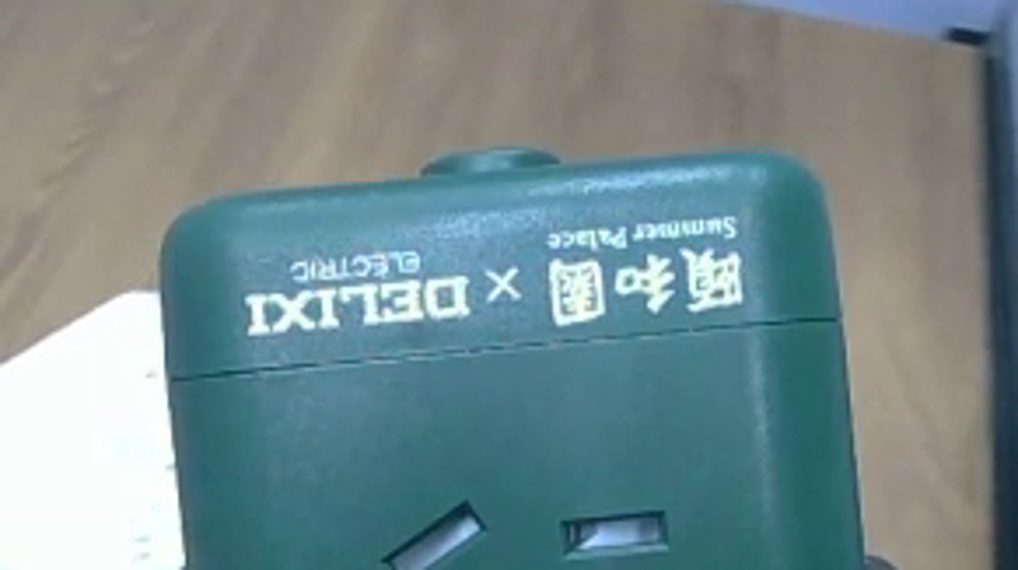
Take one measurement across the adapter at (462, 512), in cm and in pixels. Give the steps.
Actual span ≈ 5.4 cm
Opposite edges: (187, 541), (852, 472)
Span in pixels = sqrt((852 - 187)^2 + (541 - 472)^2) = 669 px
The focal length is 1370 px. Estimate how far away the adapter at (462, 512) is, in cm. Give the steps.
Distance = focal length * actual span / span in pixels = 1370 * 5.4 / 669 = 11.1 cm
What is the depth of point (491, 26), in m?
0.683
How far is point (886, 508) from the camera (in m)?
0.524
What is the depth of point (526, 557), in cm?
10.9
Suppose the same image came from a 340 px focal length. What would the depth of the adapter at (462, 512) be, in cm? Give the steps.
Distance = focal length * actual span / span in pixels = 340 * 5.4 / 669 = 2.7 cm
